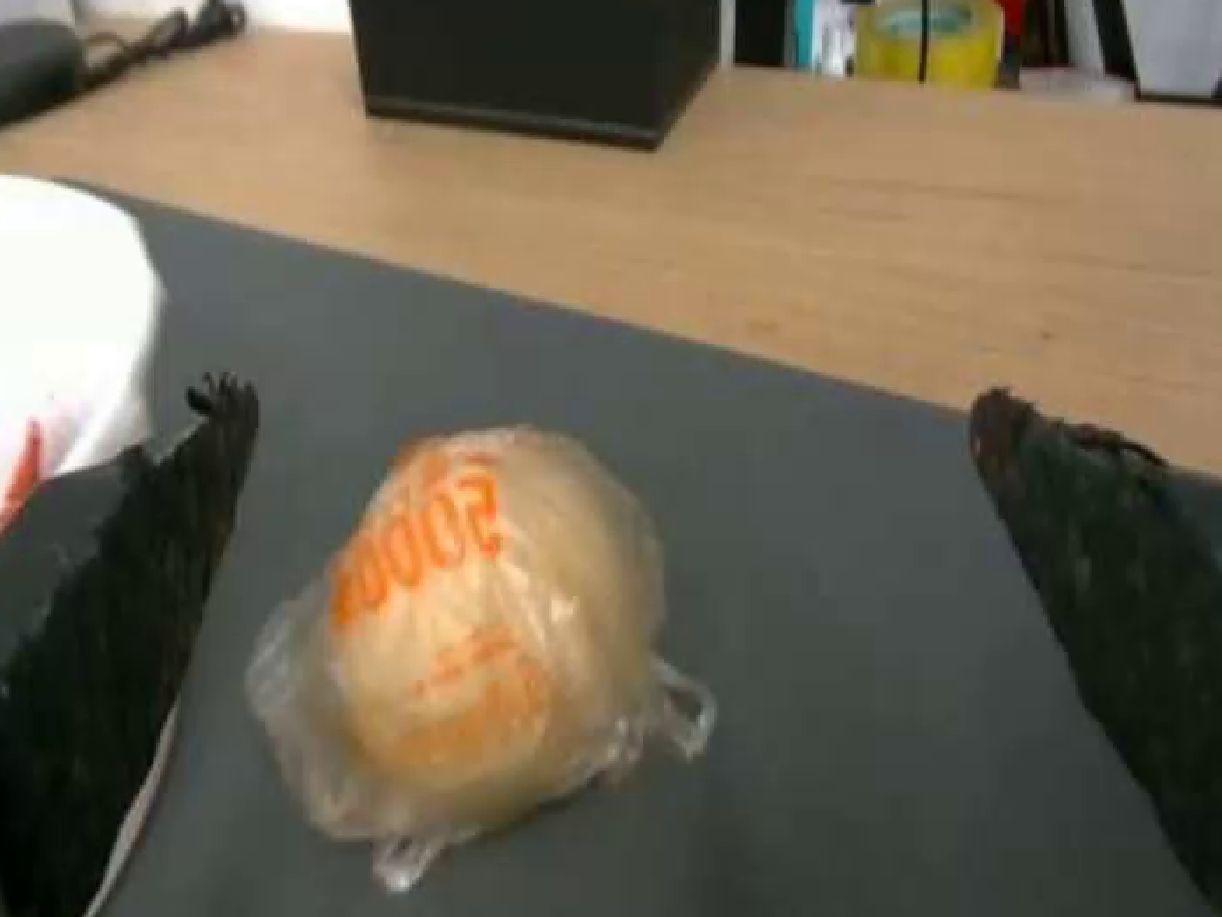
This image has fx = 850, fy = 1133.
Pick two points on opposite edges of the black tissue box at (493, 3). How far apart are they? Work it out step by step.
Physical size ~ 22.0 cm
Edge pixels: (351, 3), (717, 3)
Size in pixels = 717 - 351 = 366 px
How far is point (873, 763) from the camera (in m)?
0.213
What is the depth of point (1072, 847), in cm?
19.4
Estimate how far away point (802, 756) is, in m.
0.217
